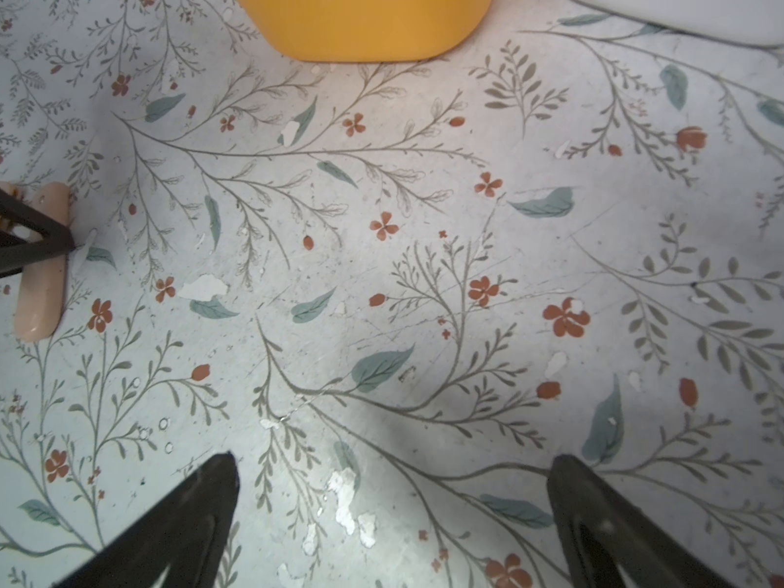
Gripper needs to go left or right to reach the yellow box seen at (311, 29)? left
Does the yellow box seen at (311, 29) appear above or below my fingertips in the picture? above
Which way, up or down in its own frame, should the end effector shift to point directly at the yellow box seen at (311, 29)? up
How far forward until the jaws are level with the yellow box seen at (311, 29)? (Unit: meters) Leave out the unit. 0.15
